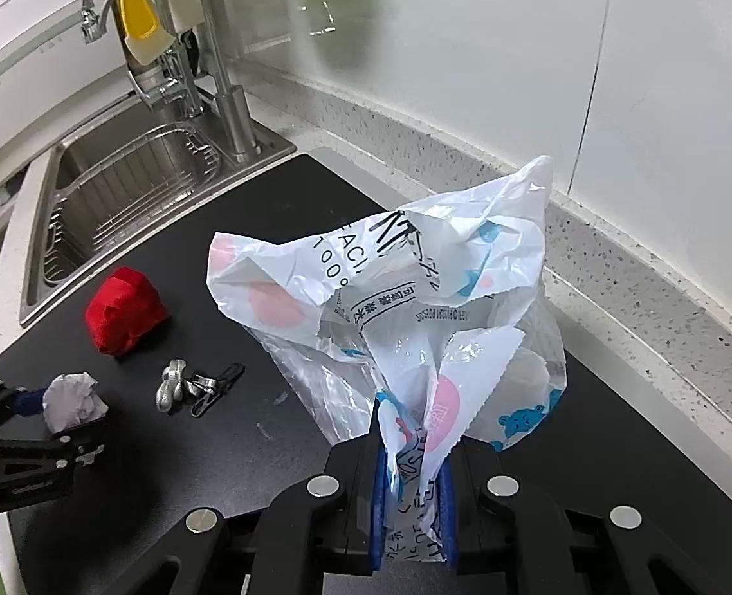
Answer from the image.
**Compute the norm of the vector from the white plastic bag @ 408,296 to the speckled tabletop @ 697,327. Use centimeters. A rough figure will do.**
Somewhere around 21 cm.

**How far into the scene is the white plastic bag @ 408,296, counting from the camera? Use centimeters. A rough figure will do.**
11 cm.

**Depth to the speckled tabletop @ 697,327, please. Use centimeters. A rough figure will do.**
It's about 18 cm away.

